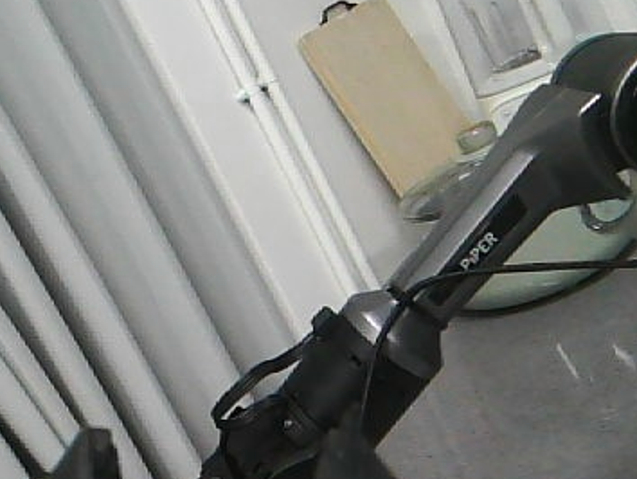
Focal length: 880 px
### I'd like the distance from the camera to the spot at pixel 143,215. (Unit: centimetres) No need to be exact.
100 centimetres

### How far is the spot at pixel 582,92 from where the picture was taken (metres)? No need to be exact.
0.42 metres

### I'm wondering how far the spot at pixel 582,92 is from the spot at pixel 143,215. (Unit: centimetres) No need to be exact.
66 centimetres

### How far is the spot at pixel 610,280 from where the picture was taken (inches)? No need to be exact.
39 inches

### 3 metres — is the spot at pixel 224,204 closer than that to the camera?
yep

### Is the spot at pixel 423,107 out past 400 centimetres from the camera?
nope

